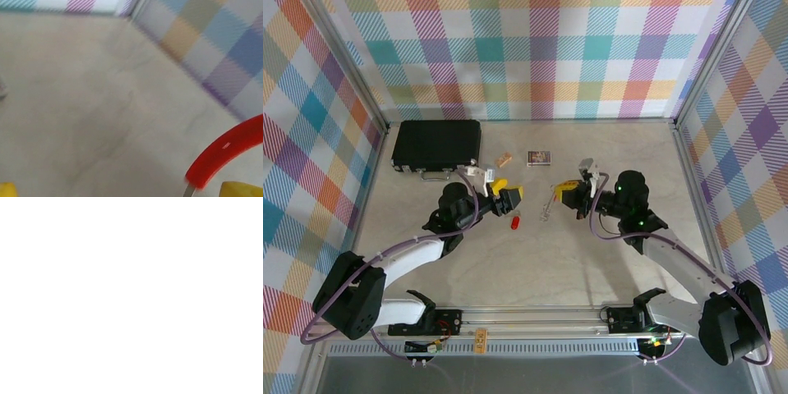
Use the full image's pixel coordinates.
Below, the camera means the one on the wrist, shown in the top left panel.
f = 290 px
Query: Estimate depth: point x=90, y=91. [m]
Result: Looks like 0.468m.
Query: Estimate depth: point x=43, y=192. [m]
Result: Looks like 0.301m.
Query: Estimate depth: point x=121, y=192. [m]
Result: Looks like 0.353m.
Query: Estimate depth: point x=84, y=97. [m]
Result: Looks like 0.451m.
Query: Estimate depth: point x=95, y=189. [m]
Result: Looks like 0.337m.
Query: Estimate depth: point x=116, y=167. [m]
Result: Looks like 0.379m.
